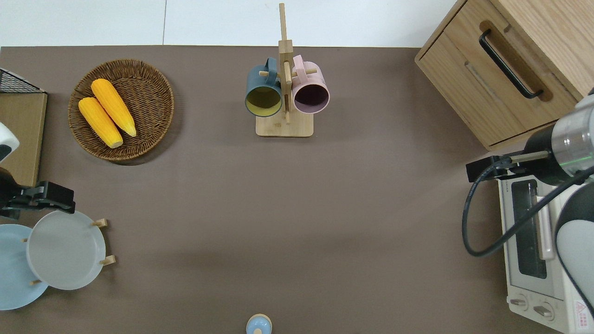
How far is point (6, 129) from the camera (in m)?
0.396
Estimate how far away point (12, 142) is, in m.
0.394
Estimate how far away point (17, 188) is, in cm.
44.5
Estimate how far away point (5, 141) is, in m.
0.386
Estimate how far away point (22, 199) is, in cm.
45.4
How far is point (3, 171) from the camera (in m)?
0.431
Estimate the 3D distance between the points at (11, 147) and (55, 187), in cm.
9.8
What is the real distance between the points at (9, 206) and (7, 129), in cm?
12.7
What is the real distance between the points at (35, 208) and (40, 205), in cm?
0.7
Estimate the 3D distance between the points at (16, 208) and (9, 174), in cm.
5.4
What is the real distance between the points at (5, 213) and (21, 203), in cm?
8.9
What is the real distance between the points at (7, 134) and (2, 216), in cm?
20.7
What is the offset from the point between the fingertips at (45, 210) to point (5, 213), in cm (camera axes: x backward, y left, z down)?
3.0, 4.0, 0.0
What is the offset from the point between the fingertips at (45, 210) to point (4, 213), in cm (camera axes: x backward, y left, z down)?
3.2, 4.1, 0.0
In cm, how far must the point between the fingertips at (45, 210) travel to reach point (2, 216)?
5.4
